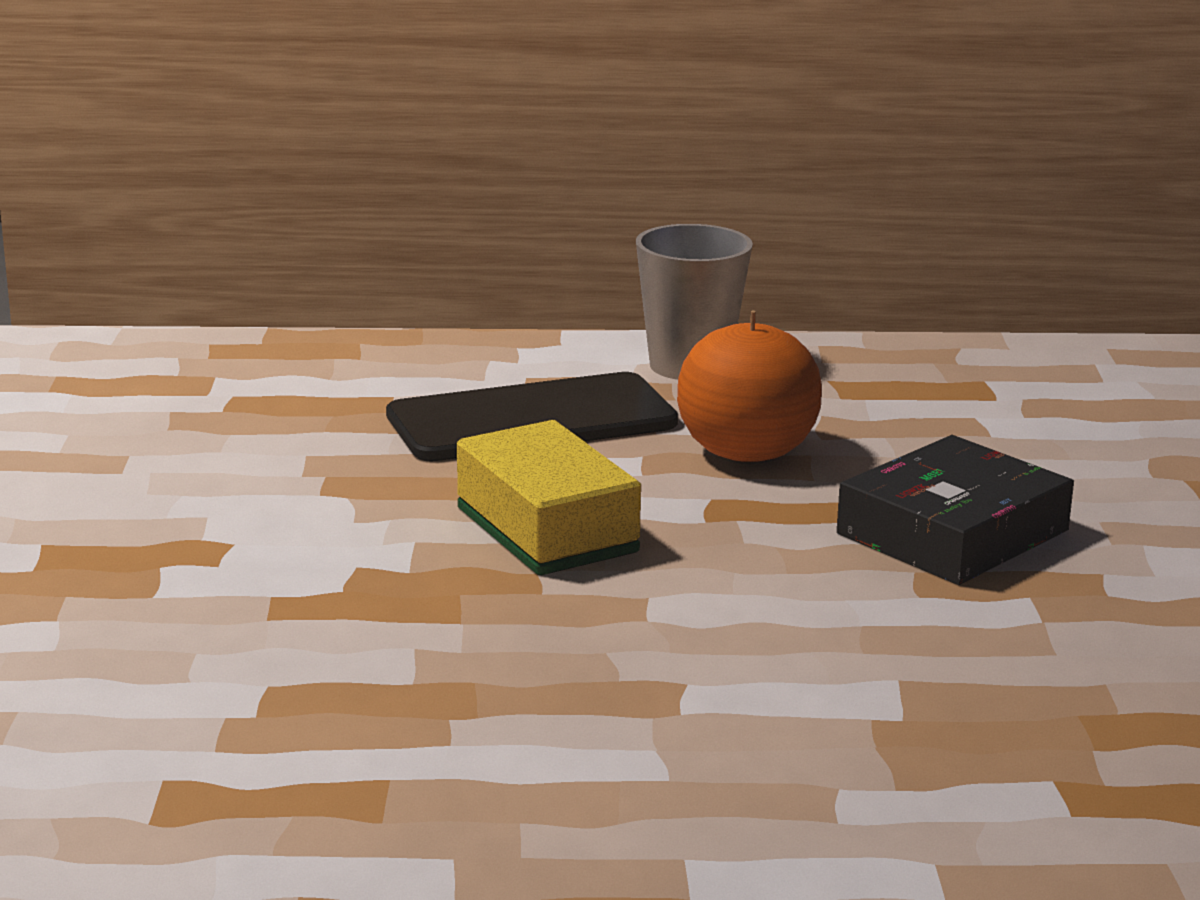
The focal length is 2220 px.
Say whether the box @ <954, 508> is located less than 74 centimetres from the camera that shot this. (Y/N)
=> N
Say whether the phone @ <532, 403> is located less than 200 centimetres from the camera that shot this. (Y/N)
=> Y
Say whether the cup @ <689, 287> is located less than 98 centimetres from the camera that shot this. (Y/N)
=> N
Say whether the sponge @ <548, 496> is located less than 80 centimetres from the camera that shot this. (Y/N)
=> N
Say whether pixel <20, 493> is located less than 70 centimetres from the camera that shot this. (Y/N)
=> N
Say whether pixel <649, 428> is located less than 230 centimetres from the camera that shot this. (Y/N)
=> Y
depth check: pixel <708, 386> vs pixel <214, 162>, which is farther
=> pixel <214, 162>
